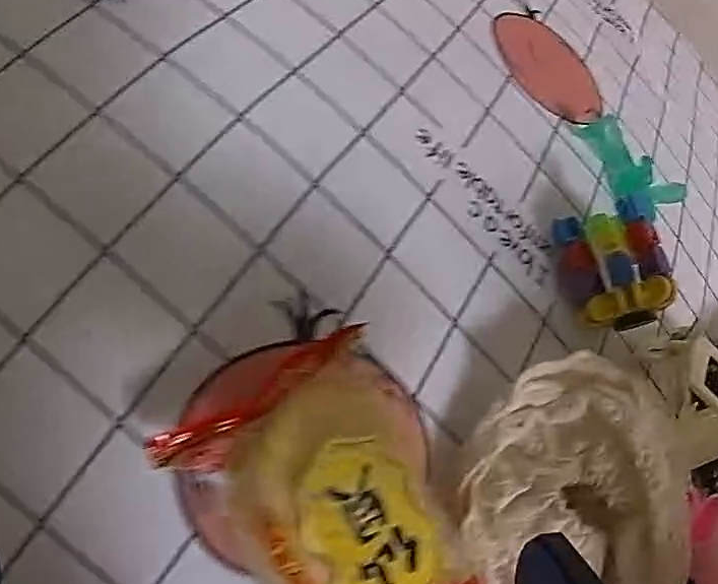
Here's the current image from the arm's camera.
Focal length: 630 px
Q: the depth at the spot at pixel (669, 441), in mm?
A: 164 mm
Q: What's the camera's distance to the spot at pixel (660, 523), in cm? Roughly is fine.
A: 15 cm
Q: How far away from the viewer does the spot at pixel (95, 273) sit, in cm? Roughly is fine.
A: 14 cm
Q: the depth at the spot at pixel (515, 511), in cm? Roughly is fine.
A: 15 cm
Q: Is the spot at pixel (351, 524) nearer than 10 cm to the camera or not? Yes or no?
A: no
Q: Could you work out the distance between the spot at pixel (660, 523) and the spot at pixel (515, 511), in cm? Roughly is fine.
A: 4 cm
